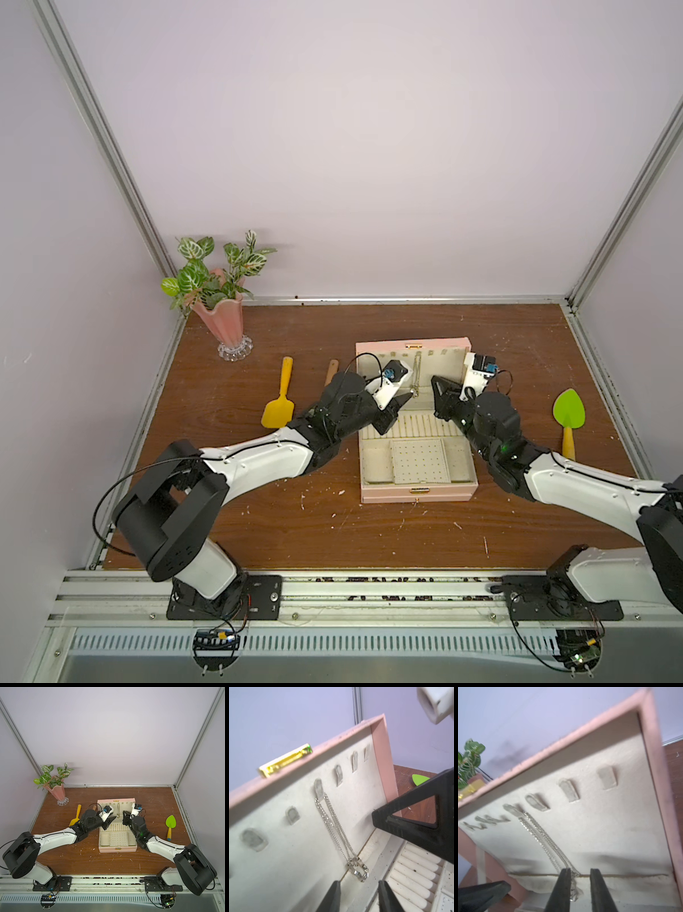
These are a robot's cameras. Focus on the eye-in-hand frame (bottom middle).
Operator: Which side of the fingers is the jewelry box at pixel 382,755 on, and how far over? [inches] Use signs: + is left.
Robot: -1.3
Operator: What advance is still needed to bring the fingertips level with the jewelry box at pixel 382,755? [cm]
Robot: 11.5
